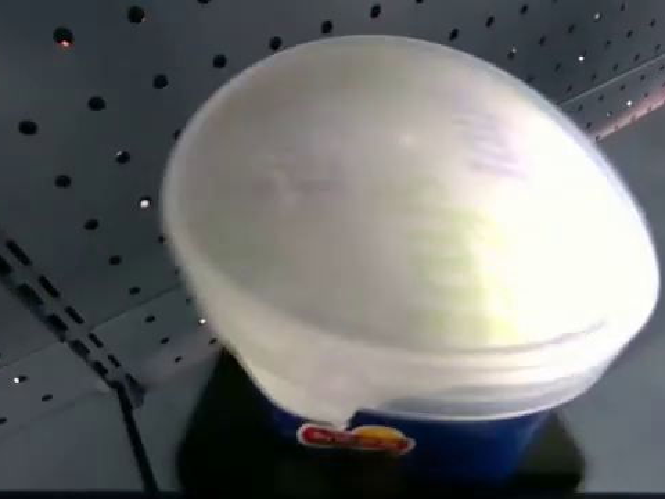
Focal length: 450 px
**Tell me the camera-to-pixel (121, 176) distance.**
19.5 cm

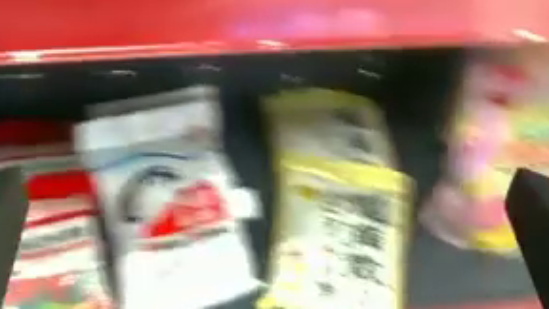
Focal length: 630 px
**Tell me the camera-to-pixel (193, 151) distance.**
64.8 cm

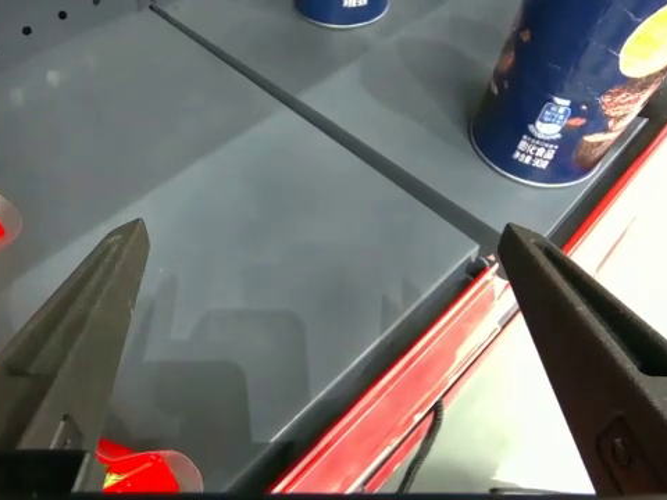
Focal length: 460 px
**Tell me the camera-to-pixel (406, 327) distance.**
19.8 cm

